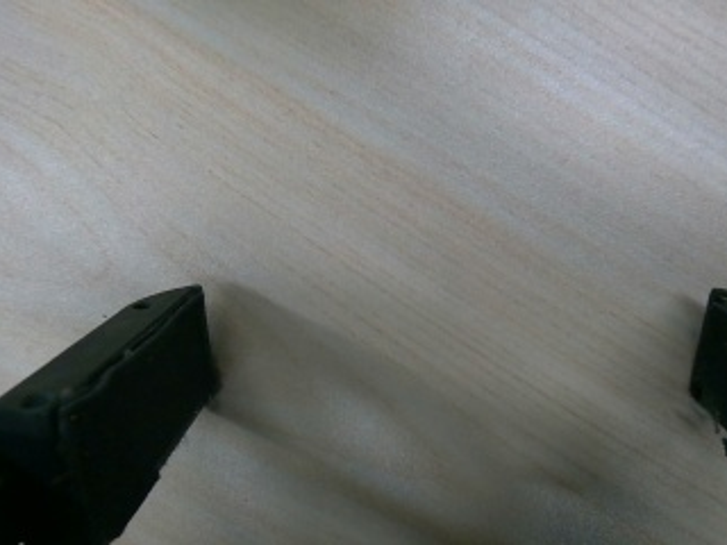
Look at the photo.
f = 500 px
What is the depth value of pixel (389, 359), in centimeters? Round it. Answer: 10 cm
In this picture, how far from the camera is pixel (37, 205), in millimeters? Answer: 102 mm
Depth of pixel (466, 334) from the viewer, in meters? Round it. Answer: 0.10 m
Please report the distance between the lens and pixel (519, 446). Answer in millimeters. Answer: 96 mm
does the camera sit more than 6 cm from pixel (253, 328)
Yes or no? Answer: Yes
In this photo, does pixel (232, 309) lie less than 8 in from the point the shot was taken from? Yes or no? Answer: Yes
